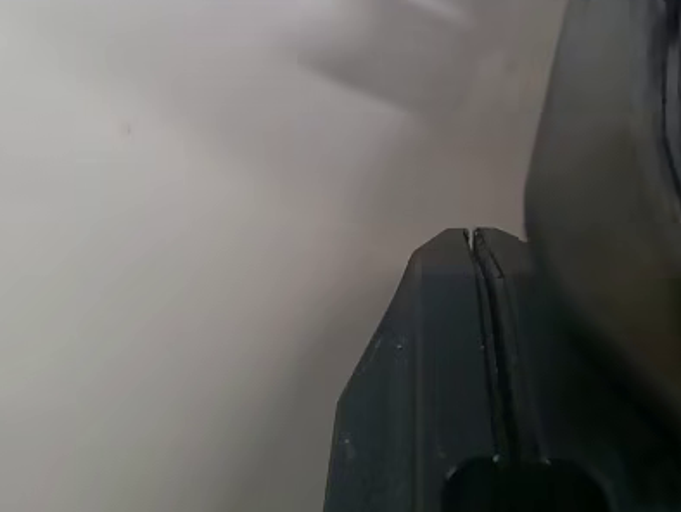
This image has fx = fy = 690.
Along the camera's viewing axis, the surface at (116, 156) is 110 millimetres out.
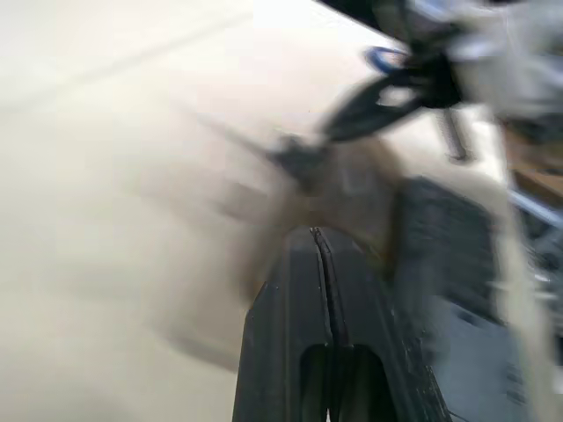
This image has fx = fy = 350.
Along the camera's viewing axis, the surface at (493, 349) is 205 millimetres out.
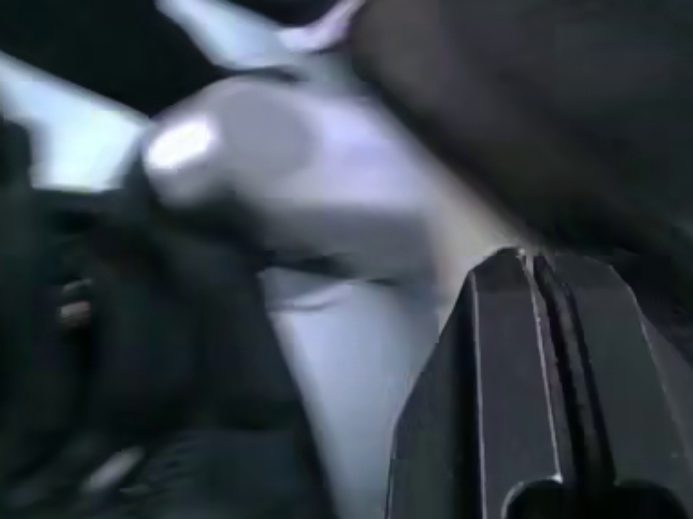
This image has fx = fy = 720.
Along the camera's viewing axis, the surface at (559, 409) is 64 millimetres out.
